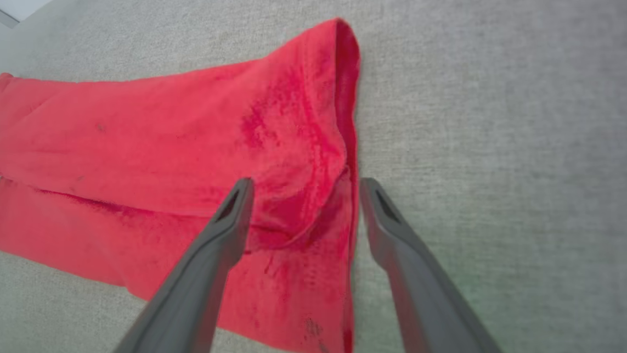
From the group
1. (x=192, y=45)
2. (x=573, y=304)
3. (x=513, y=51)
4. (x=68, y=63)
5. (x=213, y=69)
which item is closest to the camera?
(x=573, y=304)

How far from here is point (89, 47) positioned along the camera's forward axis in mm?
249

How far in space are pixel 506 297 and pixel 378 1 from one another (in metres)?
0.157

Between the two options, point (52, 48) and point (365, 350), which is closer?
point (365, 350)

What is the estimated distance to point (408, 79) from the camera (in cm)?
13.0

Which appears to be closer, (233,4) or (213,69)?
(213,69)

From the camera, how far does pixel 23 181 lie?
0.177 m

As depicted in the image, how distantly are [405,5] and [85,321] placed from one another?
0.268 m

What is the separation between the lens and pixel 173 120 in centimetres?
15.2

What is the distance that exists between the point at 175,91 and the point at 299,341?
0.149m

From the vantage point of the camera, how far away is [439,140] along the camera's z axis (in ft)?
0.389

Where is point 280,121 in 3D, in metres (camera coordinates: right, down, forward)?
(-0.016, -0.027, 0.129)

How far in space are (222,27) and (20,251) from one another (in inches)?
9.04

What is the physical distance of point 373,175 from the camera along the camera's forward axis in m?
0.123

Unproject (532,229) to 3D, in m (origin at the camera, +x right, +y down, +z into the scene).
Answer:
(0.082, 0.020, 0.101)

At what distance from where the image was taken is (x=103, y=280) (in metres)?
0.157

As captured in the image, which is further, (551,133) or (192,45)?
(192,45)

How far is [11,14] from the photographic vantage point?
692 mm

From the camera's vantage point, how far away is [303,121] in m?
0.125

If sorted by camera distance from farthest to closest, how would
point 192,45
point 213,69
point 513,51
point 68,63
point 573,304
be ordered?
point 68,63, point 192,45, point 213,69, point 513,51, point 573,304

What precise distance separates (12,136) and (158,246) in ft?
0.664

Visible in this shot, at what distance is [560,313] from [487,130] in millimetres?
71

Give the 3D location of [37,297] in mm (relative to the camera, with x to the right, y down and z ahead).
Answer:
(-199, 88, 177)
